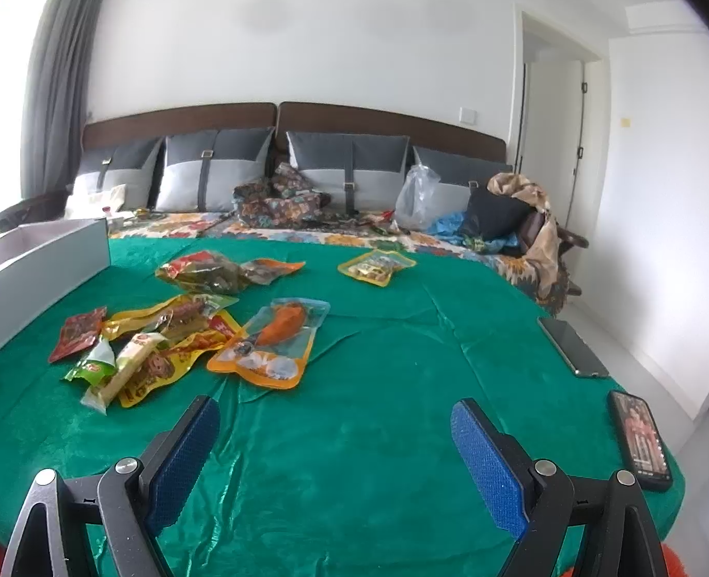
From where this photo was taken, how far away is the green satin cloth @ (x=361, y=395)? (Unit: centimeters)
Its depth is about 28.1 cm.
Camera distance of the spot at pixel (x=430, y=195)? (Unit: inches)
54.6 in or so.
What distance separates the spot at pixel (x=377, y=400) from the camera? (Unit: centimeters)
It's roughly 27.8 cm from the lens.
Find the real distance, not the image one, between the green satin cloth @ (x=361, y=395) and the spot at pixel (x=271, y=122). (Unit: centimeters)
Estimated: 155.2 cm.
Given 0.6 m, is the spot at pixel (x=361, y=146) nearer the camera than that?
No.
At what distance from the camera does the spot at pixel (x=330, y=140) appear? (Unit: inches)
Around 55.2 in.
